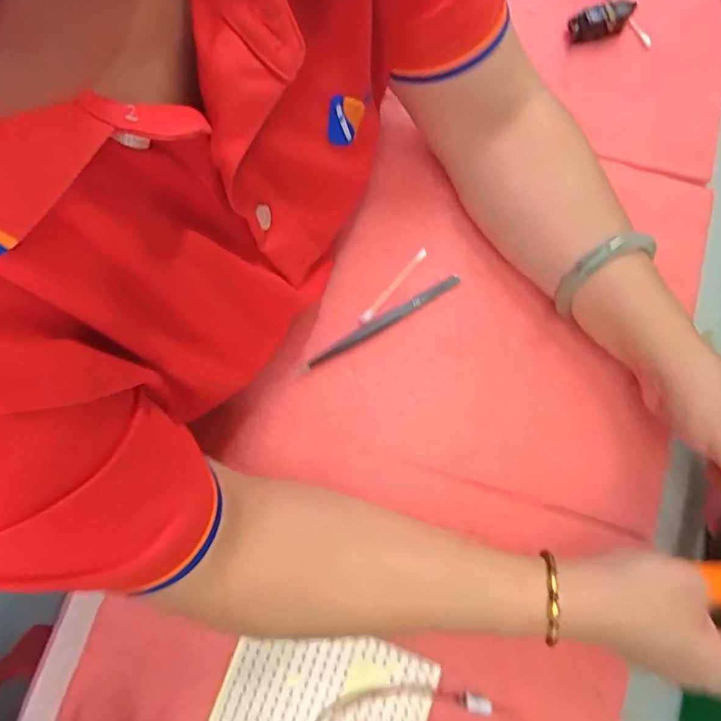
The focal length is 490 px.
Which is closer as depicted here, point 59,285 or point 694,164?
point 59,285

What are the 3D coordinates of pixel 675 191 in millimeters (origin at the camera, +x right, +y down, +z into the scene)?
(244, -131, 380)

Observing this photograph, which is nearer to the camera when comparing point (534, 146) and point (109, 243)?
point (109, 243)

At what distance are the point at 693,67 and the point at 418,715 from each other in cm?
52.6

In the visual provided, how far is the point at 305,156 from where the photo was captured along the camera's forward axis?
26.4 centimetres

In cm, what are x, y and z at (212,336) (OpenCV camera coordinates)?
(-7.2, -1.2, 24.3)

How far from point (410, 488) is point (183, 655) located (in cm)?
17.7

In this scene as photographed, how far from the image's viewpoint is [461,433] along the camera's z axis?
34.4cm

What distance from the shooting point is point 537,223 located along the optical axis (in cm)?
32.4

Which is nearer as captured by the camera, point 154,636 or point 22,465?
point 22,465

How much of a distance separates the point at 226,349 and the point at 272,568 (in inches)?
4.49

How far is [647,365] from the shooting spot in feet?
0.991

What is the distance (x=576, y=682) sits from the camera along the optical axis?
288 mm

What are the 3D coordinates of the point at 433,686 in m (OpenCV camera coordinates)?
(0.045, 0.203, 0.303)

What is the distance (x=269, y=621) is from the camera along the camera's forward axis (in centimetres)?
24.5

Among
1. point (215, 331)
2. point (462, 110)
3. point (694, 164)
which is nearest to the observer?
point (215, 331)

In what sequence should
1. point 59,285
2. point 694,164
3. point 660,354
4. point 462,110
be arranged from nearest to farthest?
1. point 59,285
2. point 660,354
3. point 462,110
4. point 694,164

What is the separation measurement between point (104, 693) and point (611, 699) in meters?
0.307

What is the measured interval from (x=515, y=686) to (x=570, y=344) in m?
0.227

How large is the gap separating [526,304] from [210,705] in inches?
13.37

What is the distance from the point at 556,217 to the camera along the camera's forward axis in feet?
1.045

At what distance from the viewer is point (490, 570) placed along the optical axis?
0.856 ft

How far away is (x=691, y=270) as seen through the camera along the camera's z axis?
368 millimetres
